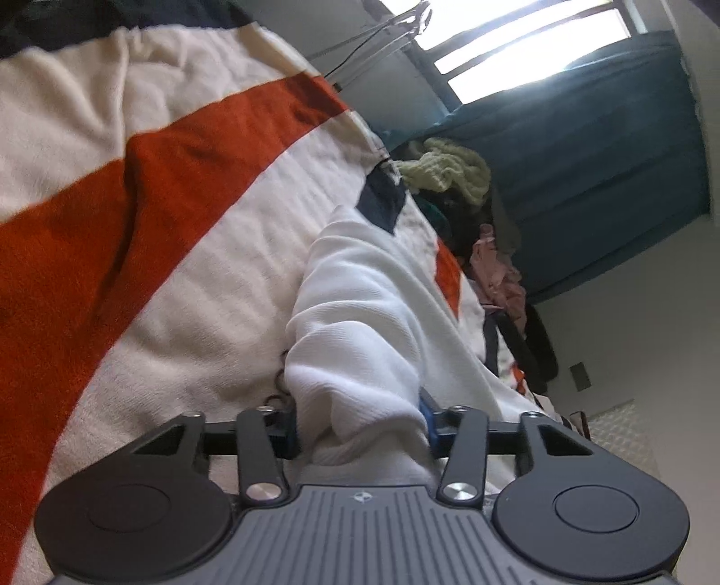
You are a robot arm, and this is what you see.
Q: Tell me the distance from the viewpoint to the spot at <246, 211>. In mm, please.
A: Roughly 234 millimeters from the viewpoint.
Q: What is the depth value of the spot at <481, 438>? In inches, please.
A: I'd say 3.3 inches.
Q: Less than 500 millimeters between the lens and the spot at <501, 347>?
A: No.
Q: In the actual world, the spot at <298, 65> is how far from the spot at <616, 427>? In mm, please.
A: Straight line: 1817 millimeters.
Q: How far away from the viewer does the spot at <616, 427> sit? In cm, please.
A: I'd estimate 123.2 centimeters.
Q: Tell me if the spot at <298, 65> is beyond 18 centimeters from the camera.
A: Yes.
